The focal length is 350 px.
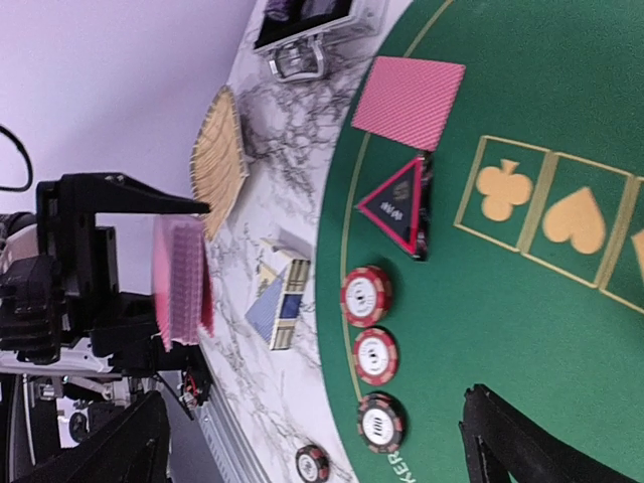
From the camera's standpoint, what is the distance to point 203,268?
0.521 feet

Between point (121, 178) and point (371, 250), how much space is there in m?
0.17

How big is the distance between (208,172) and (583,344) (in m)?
0.51

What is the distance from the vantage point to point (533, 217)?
0.492ft

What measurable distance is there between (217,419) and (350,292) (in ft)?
1.15

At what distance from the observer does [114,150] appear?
536 millimetres

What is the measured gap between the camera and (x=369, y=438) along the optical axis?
0.21m

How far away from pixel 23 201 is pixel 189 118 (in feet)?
1.15

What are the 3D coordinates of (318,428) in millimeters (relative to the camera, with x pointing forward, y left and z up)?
(268, -4, -163)

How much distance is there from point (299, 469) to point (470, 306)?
0.22 m

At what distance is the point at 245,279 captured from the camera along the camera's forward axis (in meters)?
0.41

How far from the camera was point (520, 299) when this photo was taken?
152mm

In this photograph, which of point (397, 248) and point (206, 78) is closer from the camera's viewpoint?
point (397, 248)

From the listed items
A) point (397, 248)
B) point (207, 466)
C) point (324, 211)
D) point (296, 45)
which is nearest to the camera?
point (397, 248)

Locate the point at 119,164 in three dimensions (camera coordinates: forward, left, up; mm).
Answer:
(552, 353, 135)

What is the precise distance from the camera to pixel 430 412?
185 millimetres

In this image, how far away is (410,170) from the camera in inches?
8.19

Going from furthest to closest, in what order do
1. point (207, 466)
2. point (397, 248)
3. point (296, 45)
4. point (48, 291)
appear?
1. point (207, 466)
2. point (296, 45)
3. point (397, 248)
4. point (48, 291)

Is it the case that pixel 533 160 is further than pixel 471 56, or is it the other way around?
pixel 471 56

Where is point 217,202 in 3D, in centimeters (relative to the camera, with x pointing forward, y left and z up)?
(44.7, 12.7, 4.8)

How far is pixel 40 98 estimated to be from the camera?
419 millimetres

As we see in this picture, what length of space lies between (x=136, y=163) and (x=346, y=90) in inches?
17.86

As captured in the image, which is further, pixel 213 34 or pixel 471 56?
pixel 213 34
